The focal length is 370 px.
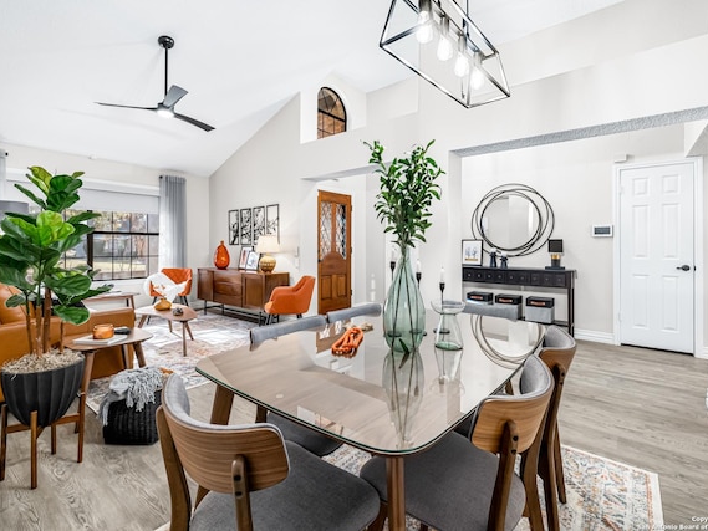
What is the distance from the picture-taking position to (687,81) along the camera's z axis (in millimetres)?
2639

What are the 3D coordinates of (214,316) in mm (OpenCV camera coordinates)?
(-2335, 853, 6163)

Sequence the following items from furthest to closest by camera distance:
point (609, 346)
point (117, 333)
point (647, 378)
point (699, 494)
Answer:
point (609, 346) > point (647, 378) > point (117, 333) > point (699, 494)

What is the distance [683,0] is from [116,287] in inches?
304

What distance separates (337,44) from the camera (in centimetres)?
472

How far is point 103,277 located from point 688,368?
7437mm

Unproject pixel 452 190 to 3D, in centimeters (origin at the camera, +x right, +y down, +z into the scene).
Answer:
(100, -76, 382)

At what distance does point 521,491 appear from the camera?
1114 millimetres

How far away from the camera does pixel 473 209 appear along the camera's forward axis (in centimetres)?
527

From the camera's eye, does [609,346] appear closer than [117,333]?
No

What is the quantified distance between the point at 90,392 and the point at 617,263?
5.32 m

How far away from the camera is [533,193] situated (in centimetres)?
480

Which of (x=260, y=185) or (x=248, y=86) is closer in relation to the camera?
(x=248, y=86)

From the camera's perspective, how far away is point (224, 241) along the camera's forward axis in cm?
668

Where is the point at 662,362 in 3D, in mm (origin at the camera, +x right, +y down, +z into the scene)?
(3011, 949, 3702)

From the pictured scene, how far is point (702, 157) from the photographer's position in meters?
3.79

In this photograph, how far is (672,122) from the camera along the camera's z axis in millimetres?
2872

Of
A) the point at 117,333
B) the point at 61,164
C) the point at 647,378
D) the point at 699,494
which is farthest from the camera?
the point at 61,164

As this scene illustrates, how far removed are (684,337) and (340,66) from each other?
5.44m

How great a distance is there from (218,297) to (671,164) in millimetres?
6123

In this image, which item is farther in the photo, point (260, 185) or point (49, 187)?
point (260, 185)

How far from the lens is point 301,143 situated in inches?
213

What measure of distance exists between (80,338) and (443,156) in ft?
11.4
